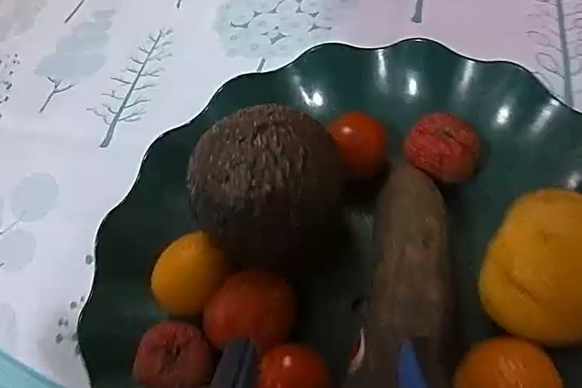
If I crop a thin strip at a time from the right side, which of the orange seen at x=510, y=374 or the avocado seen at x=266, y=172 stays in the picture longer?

The avocado.

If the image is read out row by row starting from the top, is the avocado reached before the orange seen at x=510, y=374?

Yes.

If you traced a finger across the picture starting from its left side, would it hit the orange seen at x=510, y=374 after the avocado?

Yes.

